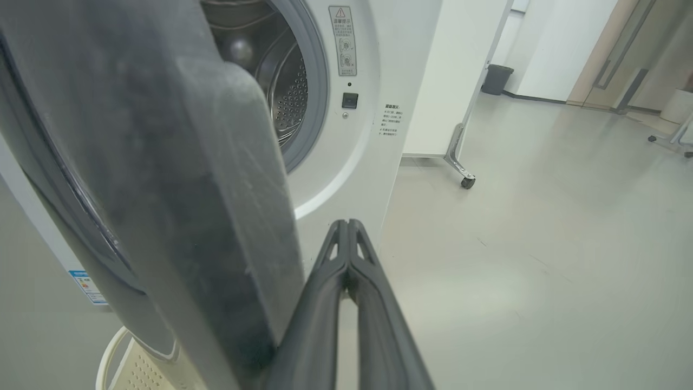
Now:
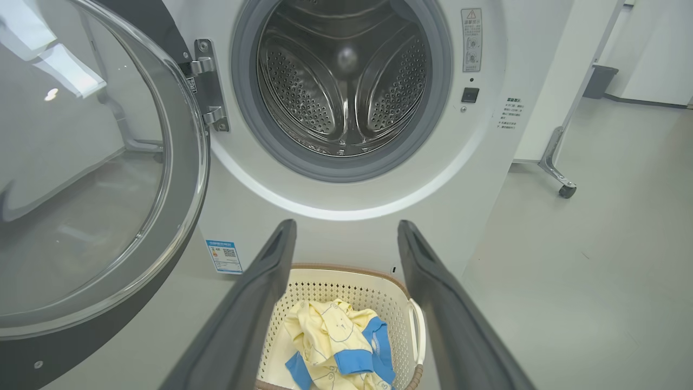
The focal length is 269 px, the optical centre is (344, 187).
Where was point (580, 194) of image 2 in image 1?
[480, 186]
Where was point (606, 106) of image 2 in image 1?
[504, 102]
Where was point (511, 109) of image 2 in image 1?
[391, 116]
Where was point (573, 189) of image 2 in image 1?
[472, 181]
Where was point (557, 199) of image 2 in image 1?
[460, 190]
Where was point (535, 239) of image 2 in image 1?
[439, 230]
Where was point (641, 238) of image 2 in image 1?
[527, 221]
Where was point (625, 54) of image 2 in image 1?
[520, 55]
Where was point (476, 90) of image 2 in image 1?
[355, 95]
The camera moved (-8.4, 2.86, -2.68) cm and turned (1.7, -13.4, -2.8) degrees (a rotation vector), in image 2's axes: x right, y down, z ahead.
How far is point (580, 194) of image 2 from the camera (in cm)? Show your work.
Same point in image 1: (480, 186)
Lens distortion: too large to triangulate
Depth: about 103.7 cm
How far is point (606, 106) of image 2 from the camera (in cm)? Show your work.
Same point in image 1: (504, 102)
Lens distortion: too large to triangulate
Depth: about 224.0 cm
